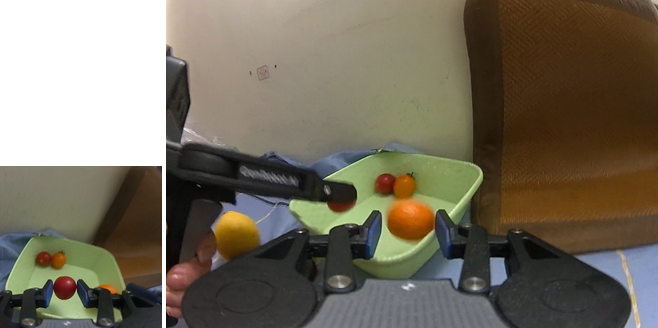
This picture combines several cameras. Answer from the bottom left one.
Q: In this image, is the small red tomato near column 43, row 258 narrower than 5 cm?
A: Yes
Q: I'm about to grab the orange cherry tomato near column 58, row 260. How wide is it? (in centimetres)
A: Around 2.8 cm across.
